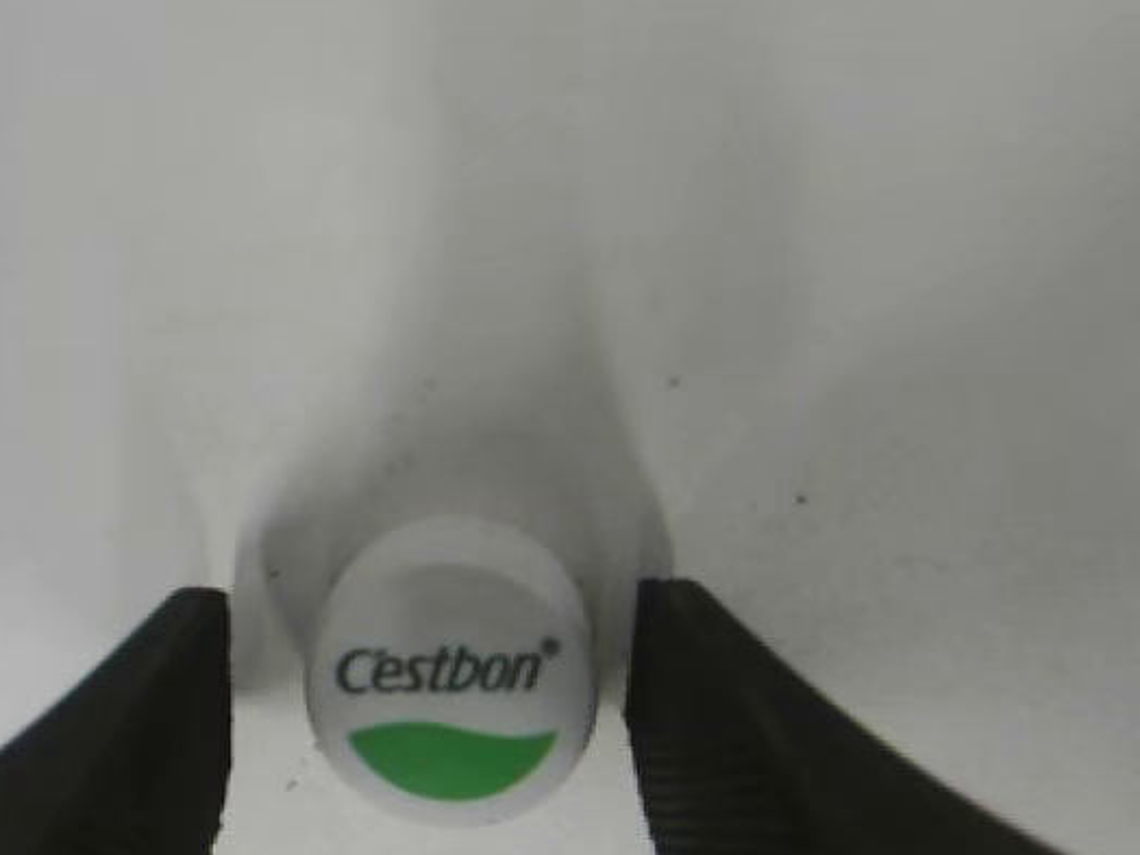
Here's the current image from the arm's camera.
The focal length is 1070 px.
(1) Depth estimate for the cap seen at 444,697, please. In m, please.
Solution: The distance from the camera to the cap seen at 444,697 is 0.100m.
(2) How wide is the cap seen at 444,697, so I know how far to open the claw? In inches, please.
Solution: The width of the cap seen at 444,697 is 1.1in.
